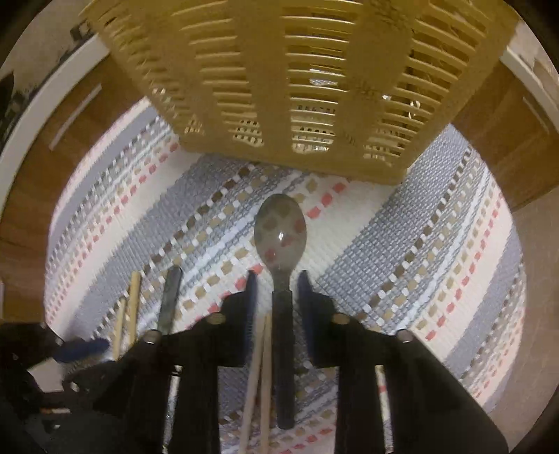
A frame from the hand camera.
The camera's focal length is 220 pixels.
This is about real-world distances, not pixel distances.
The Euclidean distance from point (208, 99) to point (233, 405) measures 197 mm.
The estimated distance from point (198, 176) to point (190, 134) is 34 mm.
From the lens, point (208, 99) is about 97 mm away.
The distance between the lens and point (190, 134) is 142 mm.
